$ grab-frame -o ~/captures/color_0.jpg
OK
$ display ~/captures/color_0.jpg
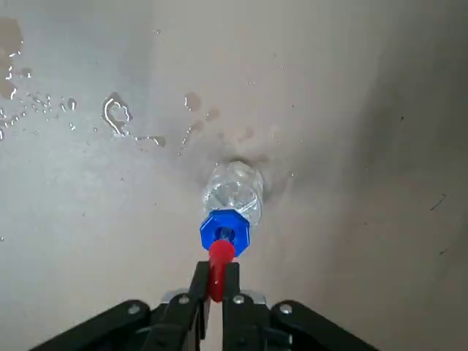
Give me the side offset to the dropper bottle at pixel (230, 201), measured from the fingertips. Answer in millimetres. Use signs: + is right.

+5

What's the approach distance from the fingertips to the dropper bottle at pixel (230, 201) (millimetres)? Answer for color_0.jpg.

85

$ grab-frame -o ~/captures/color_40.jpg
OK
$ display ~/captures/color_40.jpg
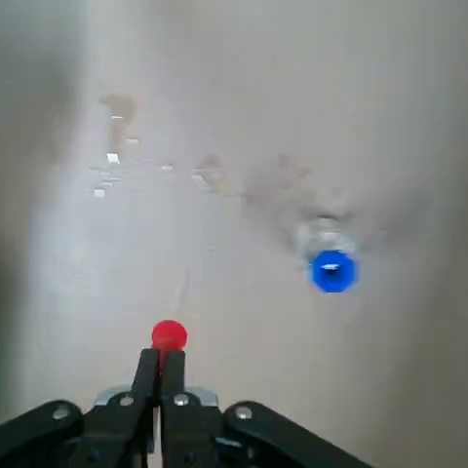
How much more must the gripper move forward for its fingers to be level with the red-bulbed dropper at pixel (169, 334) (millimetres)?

16

